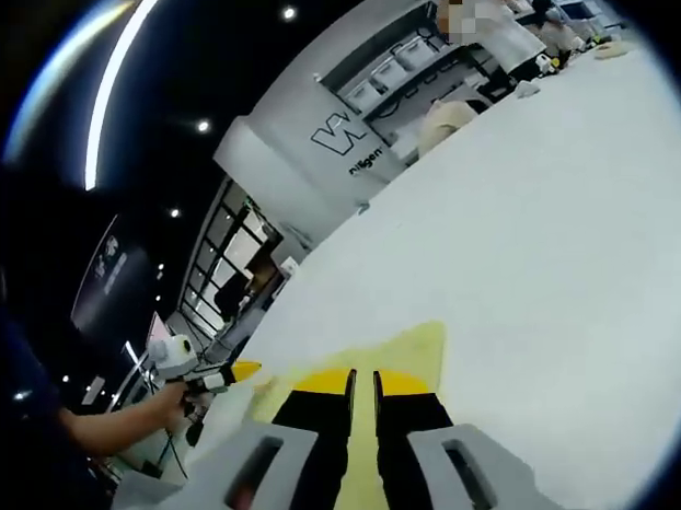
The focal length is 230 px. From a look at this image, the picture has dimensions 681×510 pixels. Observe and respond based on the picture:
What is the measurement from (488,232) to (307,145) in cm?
278.6

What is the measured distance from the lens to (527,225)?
16.4 cm

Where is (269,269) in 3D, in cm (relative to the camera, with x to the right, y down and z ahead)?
(-81.2, 16.5, 257.2)

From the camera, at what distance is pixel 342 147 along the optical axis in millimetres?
2528

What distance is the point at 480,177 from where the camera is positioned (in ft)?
1.041

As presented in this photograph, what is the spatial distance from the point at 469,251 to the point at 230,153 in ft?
10.290

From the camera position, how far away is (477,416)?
90 mm

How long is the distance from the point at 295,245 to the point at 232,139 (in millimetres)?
1648

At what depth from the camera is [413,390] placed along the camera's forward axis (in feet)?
0.266

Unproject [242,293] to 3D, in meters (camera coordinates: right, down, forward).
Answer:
(-1.294, 0.499, 2.827)

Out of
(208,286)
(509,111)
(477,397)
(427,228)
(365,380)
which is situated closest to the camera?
(477,397)

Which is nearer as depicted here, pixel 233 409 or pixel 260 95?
pixel 233 409

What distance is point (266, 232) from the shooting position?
111.14 inches

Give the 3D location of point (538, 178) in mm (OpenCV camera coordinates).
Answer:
(229, -93, 186)

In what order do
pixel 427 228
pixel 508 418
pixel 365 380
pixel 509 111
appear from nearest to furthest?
pixel 508 418 < pixel 365 380 < pixel 427 228 < pixel 509 111

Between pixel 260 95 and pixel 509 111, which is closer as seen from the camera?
pixel 509 111

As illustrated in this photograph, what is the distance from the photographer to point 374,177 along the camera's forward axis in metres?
2.618

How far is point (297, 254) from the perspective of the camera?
2597 millimetres

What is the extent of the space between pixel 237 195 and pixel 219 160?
976 millimetres

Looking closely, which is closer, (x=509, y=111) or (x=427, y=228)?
(x=427, y=228)

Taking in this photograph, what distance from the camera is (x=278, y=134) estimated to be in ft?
8.461

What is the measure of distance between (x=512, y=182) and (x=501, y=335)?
0.218 m

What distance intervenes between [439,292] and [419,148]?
4.341 ft
